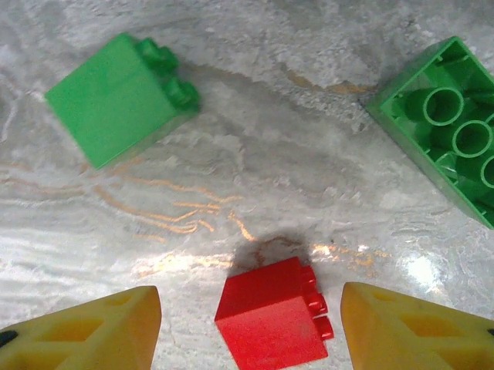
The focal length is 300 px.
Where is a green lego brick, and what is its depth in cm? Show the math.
Pixel: (126, 98)
Endpoints: (72, 134), (177, 60)
Span in the image = sqrt((177 - 72)^2 + (134 - 60)^2) = 128 px
Actual span ≈ 4.8 cm
Distance = focal length * actual span / span in the image = 300 * 4.8 / 128 = 11.2 cm
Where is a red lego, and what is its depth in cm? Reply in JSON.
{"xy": [273, 327], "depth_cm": 12.2}
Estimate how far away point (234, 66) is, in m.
0.126
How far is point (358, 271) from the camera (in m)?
0.145
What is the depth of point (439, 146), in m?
0.115
